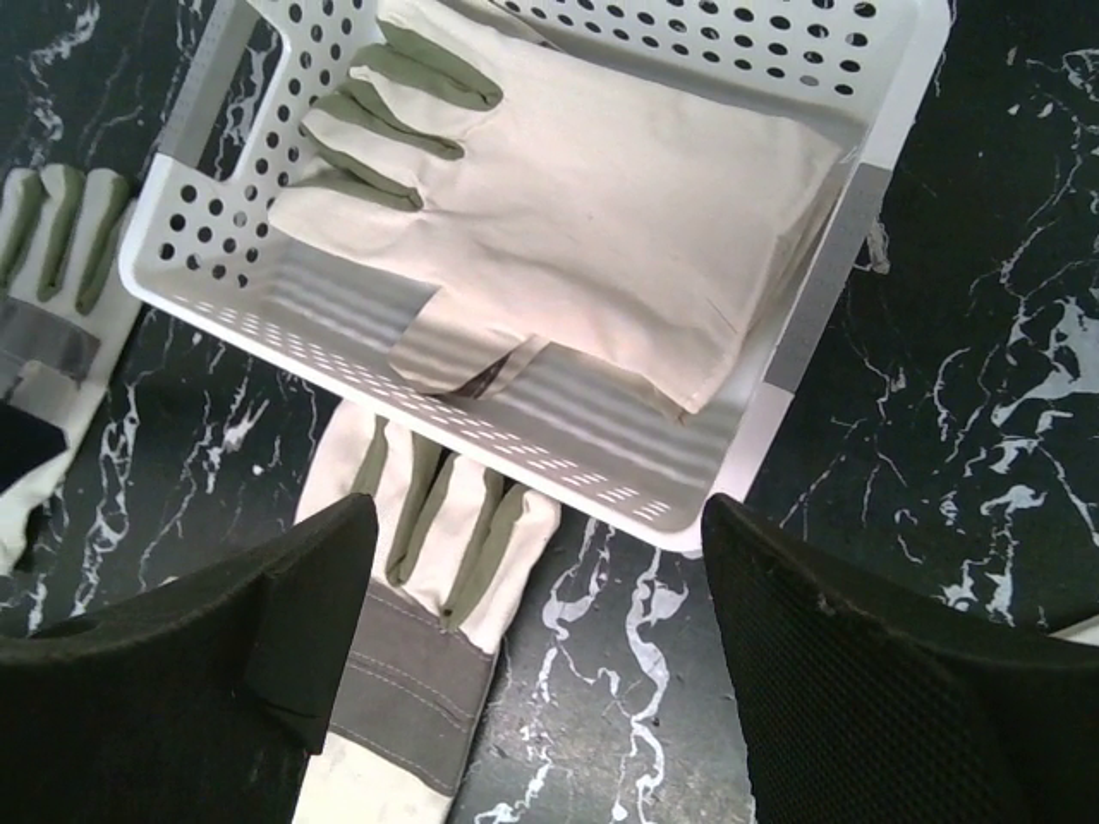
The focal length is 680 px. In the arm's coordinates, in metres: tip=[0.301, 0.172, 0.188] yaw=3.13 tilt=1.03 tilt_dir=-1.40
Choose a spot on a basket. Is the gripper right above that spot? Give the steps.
Basket: at (790, 337)
Where the gripper would land: (619, 510)
Gap right in the image ≈ 0.058 m
Gap up in the image ≈ 0.056 m
Image right, in the arm's axes = (cos(yaw), sin(yaw)) = (cos(3.13), sin(3.13)) = (-1.000, 0.012)
Image up, in the arm's axes = (-sin(yaw), cos(yaw)) = (-0.012, -1.000)
Move = gap right × image right + gap up × image up = 0.058 × (-1.000, 0.012) + 0.056 × (-0.012, -1.000) = (-0.059, -0.055) m
New position = tip + move = (0.301, 0.172) + (-0.059, -0.055) = (0.242, 0.117) m
Distance to move = √((-0.059)² + (-0.055)²) = 0.081 m
Lined up (within 0.02 m)? 0.081 ≥ 0.02, so no
